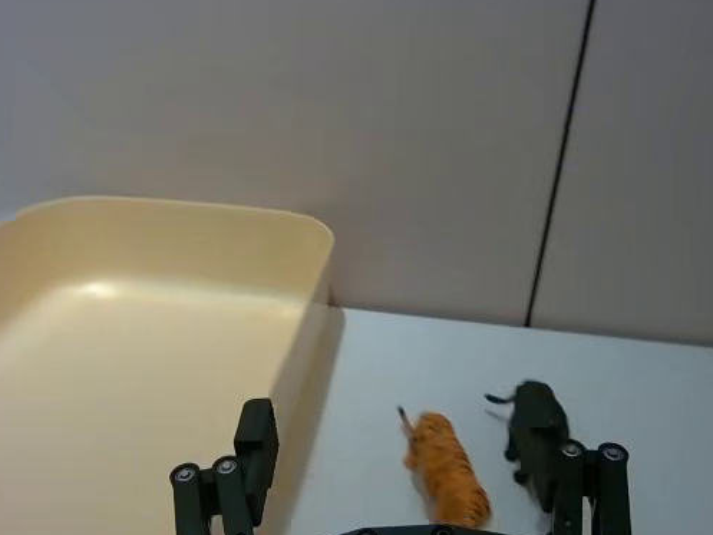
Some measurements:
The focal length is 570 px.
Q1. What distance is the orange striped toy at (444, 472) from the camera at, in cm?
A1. 26.7 centimeters

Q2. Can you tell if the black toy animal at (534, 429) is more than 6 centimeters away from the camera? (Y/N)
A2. Y

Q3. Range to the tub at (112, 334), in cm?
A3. 44.2 centimeters

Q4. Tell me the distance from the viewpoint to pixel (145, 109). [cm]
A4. 44.5 centimeters

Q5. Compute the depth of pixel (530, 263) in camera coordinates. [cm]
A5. 45.9 centimeters

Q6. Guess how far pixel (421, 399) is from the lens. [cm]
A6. 38.0 centimeters

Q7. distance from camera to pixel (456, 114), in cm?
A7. 41.5 centimeters

